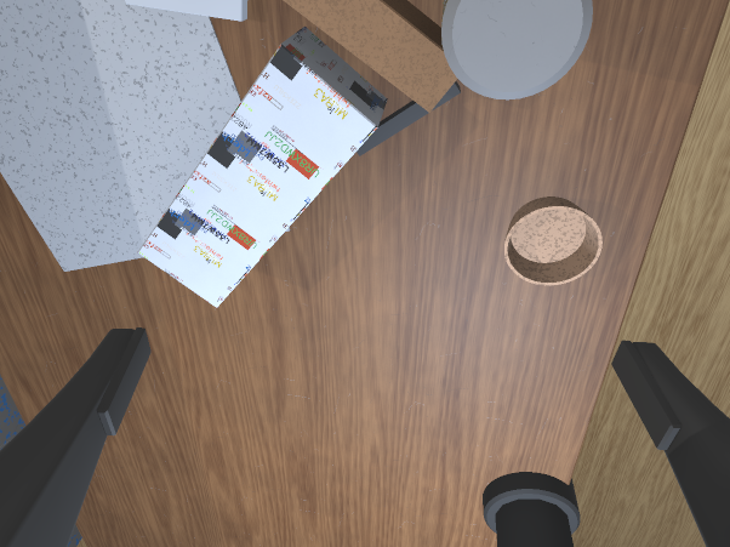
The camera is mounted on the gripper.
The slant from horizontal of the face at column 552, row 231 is 0°.
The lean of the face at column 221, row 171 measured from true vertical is 90°.
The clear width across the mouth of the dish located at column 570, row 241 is 2.3 inches.
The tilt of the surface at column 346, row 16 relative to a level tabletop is 0°.
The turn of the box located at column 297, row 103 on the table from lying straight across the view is 50°.
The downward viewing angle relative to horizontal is 55°.
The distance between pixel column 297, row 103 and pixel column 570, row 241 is 8.4 inches.
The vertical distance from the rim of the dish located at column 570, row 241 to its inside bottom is 0.8 inches.
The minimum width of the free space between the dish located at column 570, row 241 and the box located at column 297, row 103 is 4.5 inches.
